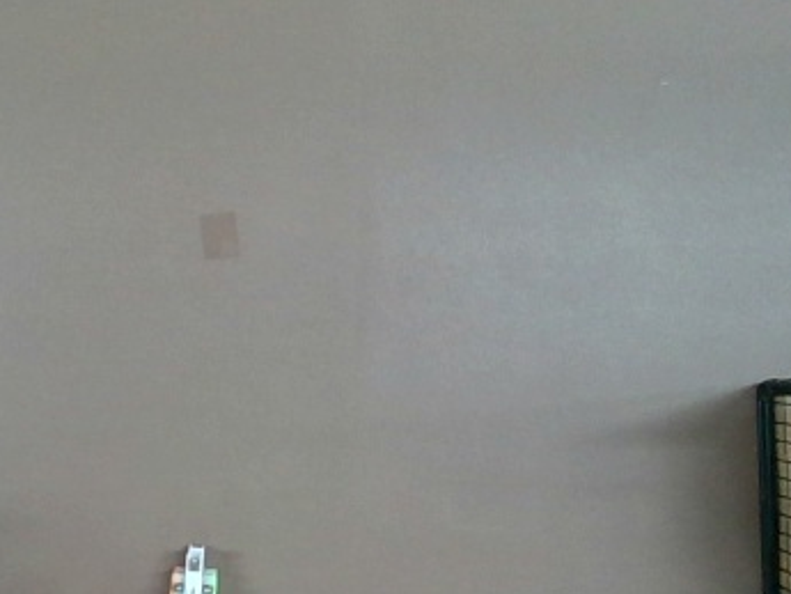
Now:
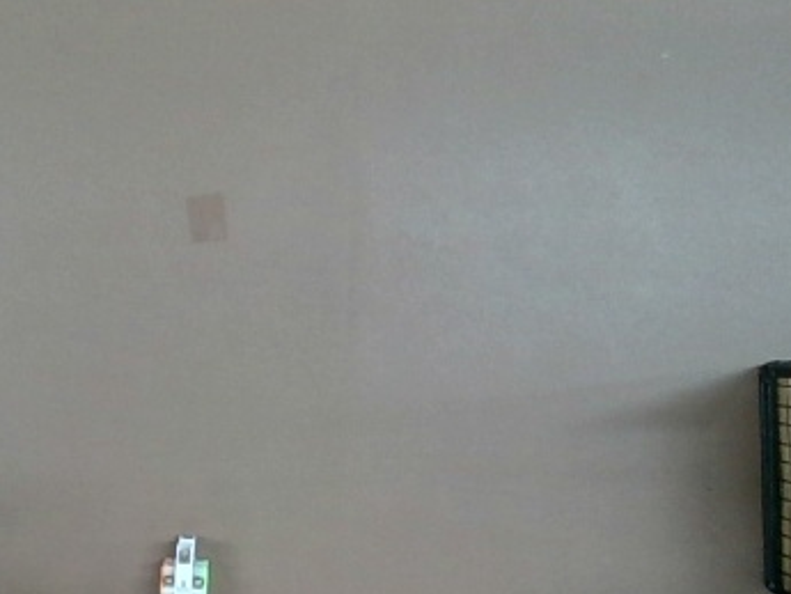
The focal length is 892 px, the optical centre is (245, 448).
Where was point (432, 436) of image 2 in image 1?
[437, 450]
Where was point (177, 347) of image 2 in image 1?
[189, 360]
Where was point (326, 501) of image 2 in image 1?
[333, 512]
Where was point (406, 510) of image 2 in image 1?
[412, 521]
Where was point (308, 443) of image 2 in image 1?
[316, 455]
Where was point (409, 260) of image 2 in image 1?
[416, 277]
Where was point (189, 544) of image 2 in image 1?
[198, 553]
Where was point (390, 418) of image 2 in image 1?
[397, 431]
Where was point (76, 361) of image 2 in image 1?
[91, 373]
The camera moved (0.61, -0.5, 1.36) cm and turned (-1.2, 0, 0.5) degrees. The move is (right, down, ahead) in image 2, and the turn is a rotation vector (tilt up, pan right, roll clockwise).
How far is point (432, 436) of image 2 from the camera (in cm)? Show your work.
Match in image 1: (437, 450)
Lens distortion: small
With the camera's turn undone = (437, 450) rotated by (1.2, 0, -0.5) degrees = (437, 430)
Parallax in y = 430 - 436 = -6 px, too small to triangulate
Depth by eye: about 59.1 cm
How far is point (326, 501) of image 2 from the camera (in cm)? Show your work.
Match in image 1: (333, 512)
Lens distortion: small
With the camera's turn undone = (333, 512) rotated by (1.2, 0, -0.5) degrees = (333, 492)
Parallax in y = 492 - 501 = -9 px, too small to triangulate
Depth by eye: about 59.5 cm
